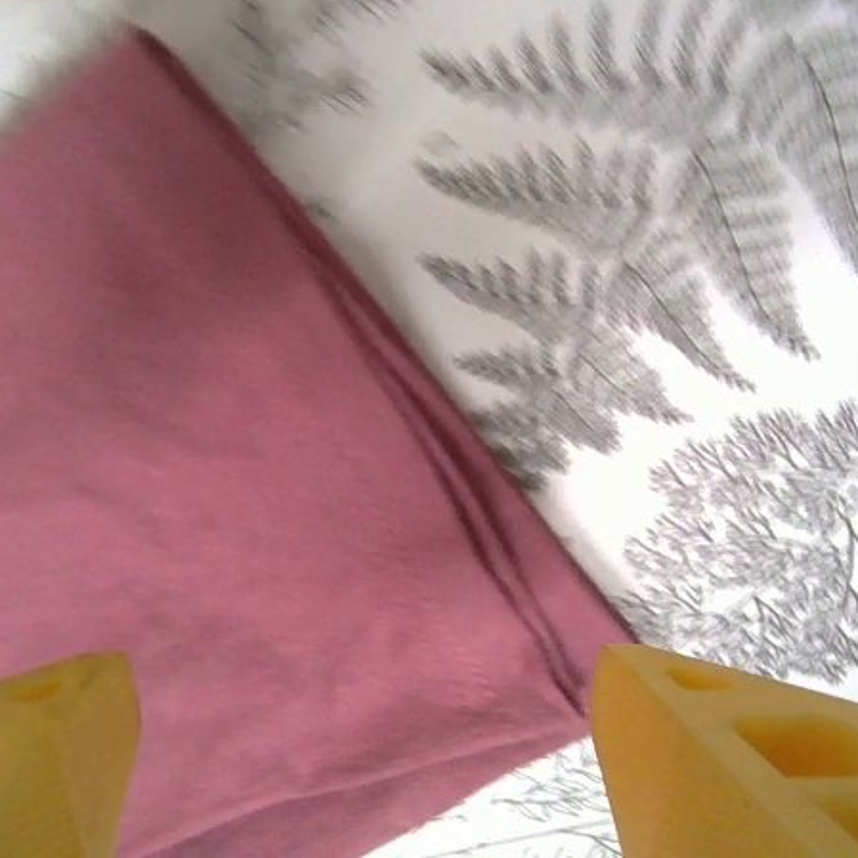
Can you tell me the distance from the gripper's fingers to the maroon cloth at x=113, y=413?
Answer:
0.10 meters
